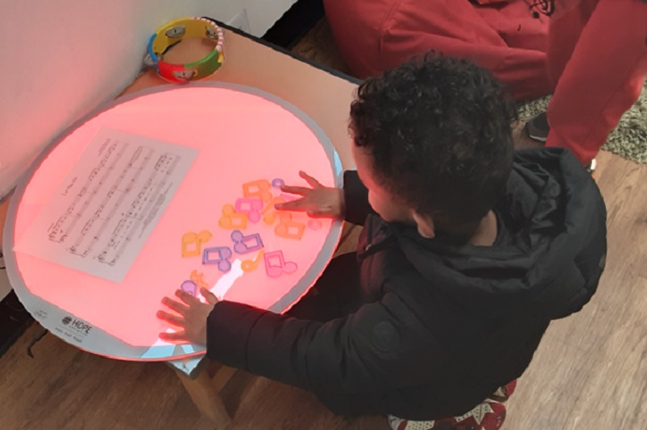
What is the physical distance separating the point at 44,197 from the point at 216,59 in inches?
16.0

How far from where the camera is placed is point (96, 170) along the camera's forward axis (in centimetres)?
108

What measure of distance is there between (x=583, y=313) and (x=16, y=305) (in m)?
1.21

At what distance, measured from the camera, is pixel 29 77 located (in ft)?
3.48

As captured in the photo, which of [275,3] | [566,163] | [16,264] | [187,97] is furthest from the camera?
[275,3]

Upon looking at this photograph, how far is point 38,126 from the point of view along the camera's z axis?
1116mm

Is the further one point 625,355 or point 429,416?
point 625,355

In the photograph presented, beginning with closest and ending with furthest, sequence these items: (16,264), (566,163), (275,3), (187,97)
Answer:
1. (566,163)
2. (16,264)
3. (187,97)
4. (275,3)

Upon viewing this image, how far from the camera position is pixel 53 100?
112 centimetres

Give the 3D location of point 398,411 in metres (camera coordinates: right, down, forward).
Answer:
(0.12, 0.31, 1.00)

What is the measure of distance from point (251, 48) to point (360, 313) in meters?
0.67

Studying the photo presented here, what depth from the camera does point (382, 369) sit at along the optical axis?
0.81 m

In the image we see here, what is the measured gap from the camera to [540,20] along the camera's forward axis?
1.67 metres

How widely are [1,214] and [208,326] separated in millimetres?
460

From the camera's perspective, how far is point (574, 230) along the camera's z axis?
748 mm

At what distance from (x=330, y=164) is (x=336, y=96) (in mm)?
179

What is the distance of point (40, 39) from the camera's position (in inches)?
41.1

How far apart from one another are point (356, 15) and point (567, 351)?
3.07 feet

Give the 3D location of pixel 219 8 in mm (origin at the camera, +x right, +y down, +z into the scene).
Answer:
(-234, -463, 1424)

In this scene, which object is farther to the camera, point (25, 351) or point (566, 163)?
point (25, 351)

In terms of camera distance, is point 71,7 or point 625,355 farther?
point 625,355

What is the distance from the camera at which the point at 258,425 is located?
4.15ft

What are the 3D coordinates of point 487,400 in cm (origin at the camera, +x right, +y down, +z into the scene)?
(31, 35, 119)
